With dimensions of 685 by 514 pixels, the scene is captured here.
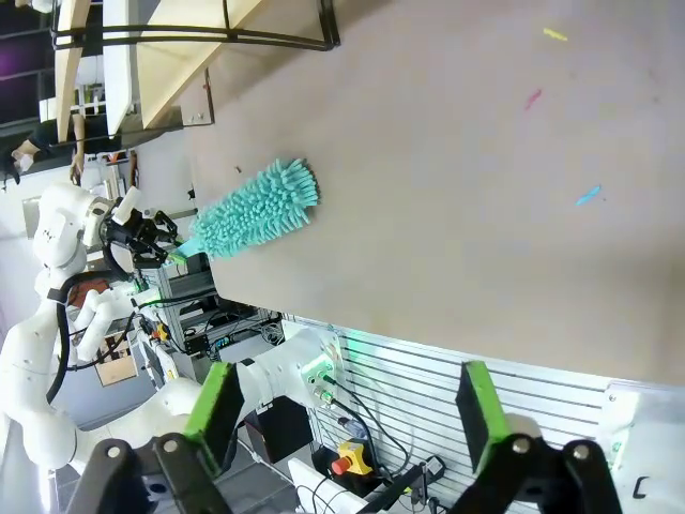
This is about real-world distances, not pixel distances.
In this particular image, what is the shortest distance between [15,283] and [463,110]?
4775mm

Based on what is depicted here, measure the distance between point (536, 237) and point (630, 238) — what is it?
98 millimetres

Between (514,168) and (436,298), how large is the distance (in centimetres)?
18.9

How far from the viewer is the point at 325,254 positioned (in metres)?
0.605

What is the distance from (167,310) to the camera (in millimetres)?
1723

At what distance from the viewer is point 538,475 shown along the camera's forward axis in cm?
7.8

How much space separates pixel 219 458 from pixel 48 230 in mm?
767

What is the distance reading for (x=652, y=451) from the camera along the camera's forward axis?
31.7 cm

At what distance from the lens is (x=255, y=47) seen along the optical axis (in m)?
0.603

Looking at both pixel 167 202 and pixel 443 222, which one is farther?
pixel 167 202

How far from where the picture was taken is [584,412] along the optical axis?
473 millimetres

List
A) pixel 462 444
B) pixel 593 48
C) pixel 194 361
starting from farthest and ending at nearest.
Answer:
pixel 194 361
pixel 462 444
pixel 593 48

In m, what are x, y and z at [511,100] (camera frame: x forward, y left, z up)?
(0.328, -0.163, 0.160)

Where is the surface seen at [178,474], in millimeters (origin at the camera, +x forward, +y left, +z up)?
(76, 39, -50)

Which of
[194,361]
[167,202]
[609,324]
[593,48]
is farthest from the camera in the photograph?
[167,202]

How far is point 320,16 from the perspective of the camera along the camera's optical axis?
471 millimetres

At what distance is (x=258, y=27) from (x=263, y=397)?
0.753 m

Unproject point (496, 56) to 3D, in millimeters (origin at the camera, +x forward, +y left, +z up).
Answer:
(322, -151, 206)

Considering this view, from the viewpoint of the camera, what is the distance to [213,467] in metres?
0.099

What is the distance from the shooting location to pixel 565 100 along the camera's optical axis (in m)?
0.288

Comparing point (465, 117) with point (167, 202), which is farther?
point (167, 202)

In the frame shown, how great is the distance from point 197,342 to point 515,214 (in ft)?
6.702

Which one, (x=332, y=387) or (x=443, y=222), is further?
(x=332, y=387)
